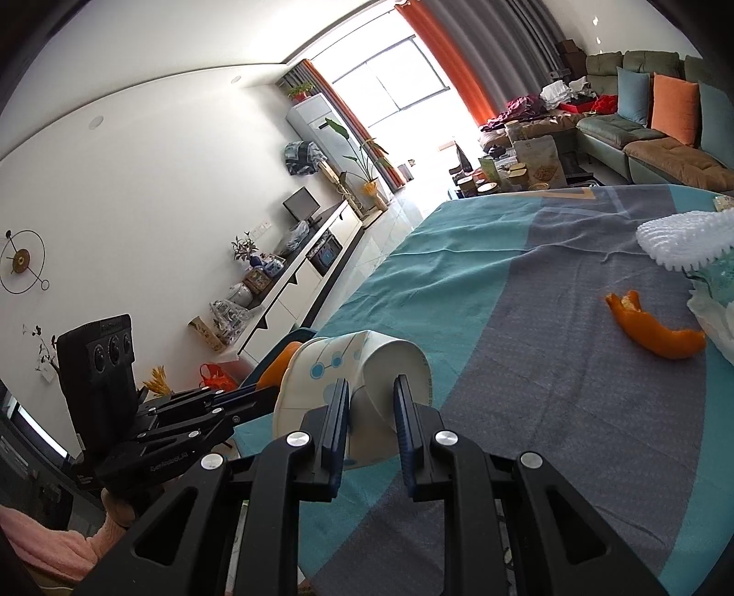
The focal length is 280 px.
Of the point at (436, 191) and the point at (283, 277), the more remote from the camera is the point at (436, 191).
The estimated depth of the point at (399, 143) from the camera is 3.5 m.
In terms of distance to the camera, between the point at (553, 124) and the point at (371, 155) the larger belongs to the point at (371, 155).
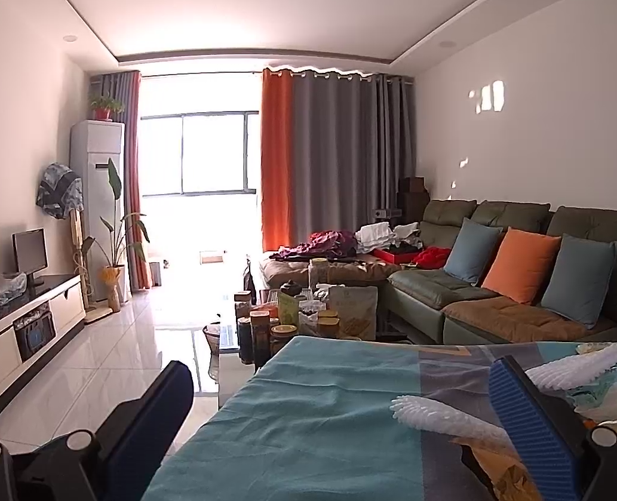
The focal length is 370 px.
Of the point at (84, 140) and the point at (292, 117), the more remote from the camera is the point at (292, 117).
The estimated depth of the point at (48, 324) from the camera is 1.9 m.
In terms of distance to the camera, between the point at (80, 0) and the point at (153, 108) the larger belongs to the point at (153, 108).
